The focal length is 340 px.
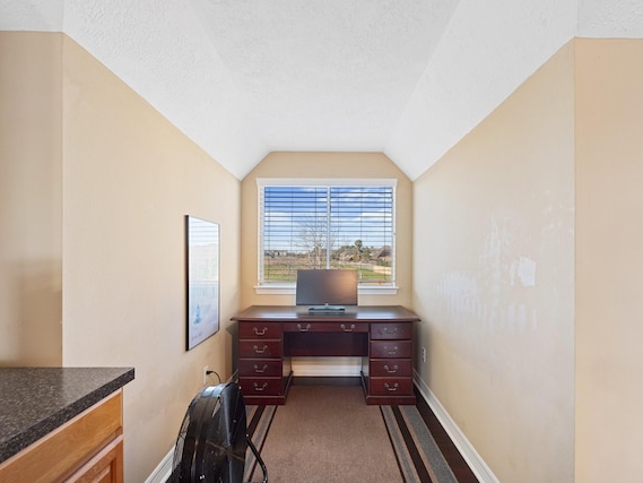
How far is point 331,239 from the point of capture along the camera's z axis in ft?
12.9

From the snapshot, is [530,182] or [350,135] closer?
[530,182]

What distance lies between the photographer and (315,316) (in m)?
3.22

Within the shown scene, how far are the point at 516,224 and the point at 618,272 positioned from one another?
0.49 meters

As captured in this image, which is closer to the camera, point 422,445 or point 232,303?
point 422,445

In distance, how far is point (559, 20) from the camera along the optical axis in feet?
4.02

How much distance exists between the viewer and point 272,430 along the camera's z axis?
8.77 ft

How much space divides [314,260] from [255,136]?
152 centimetres

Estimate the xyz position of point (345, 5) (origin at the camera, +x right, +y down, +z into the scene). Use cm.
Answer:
(11, -110, 156)

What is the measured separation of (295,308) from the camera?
370 centimetres

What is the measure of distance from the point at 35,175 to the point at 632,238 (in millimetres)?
2264

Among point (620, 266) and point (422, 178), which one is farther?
point (422, 178)

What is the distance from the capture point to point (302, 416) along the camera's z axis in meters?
2.89

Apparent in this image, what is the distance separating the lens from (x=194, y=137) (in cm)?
246

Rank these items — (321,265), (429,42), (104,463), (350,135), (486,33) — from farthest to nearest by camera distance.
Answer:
1. (321,265)
2. (350,135)
3. (429,42)
4. (486,33)
5. (104,463)

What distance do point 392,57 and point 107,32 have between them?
1430 millimetres

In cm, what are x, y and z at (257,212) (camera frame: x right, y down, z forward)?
(-74, -34, 390)

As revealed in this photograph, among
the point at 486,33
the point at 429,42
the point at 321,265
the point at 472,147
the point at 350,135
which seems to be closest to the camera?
the point at 486,33

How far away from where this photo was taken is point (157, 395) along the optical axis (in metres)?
1.97

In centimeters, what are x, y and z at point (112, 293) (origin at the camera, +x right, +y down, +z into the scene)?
(-97, 24, 159)

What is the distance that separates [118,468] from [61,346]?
0.51 meters

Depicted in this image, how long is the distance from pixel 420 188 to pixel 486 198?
1.55m

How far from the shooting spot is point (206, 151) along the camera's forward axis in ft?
8.99
